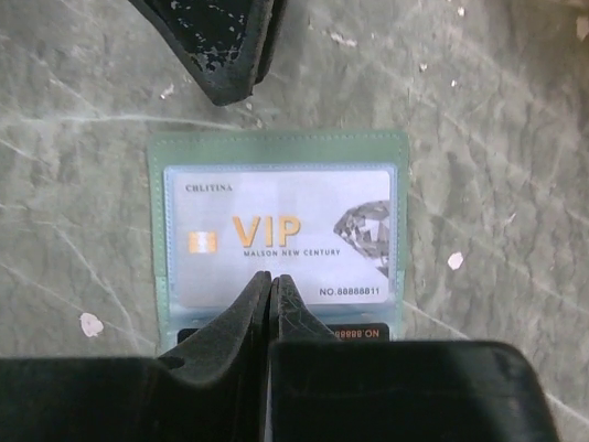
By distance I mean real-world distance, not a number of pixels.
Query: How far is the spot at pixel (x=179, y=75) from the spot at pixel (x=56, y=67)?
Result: From the spot at pixel (x=179, y=75) to the spot at pixel (x=56, y=67) it is 1.9 inches.
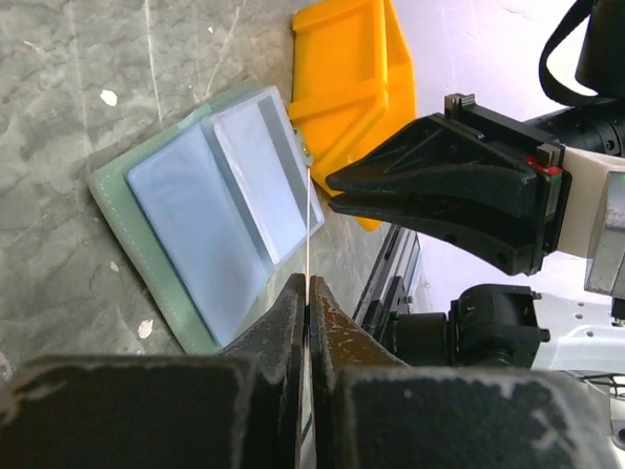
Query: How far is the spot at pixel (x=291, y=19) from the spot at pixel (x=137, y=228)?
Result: From the spot at pixel (x=291, y=19) to the spot at pixel (x=137, y=228) it is 10.5 inches.
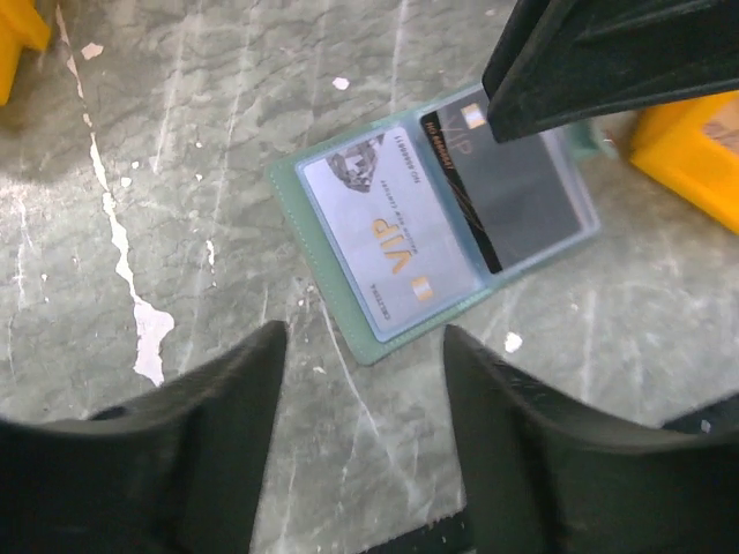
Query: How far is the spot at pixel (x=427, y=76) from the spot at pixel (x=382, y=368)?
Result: From the spot at pixel (x=427, y=76) to the spot at pixel (x=382, y=368) it is 6.0 inches.
